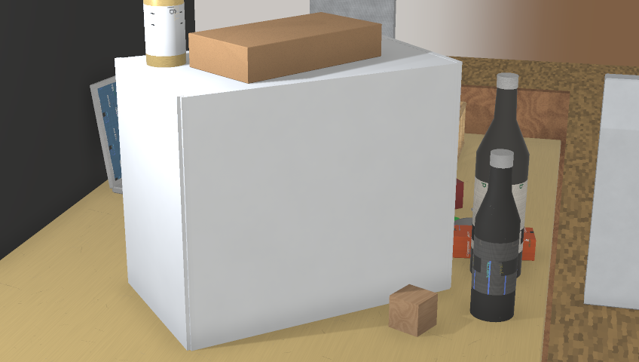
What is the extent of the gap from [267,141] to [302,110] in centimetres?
5.9

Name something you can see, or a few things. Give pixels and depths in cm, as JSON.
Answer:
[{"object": "bottle", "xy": [496, 244], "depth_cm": 138.1}]

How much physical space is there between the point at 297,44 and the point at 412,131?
200mm

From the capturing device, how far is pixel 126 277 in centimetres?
154.8

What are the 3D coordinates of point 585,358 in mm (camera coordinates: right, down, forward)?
(682, 455, 2692)

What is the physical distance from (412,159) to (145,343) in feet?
1.405

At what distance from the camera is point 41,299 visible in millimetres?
1479

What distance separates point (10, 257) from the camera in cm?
161.7

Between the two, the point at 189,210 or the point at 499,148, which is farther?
the point at 499,148

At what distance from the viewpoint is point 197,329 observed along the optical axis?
4.371ft

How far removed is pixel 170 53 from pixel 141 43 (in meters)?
0.722

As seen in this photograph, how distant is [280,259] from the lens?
53.60 inches

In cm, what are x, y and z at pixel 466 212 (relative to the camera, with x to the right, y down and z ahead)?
(25.4, 5.4, 181.1)

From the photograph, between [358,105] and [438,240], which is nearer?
[358,105]

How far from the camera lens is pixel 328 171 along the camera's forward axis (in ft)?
4.453

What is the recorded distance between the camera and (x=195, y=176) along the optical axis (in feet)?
4.159

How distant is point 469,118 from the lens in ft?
7.381

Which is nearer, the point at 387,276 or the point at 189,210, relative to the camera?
the point at 189,210
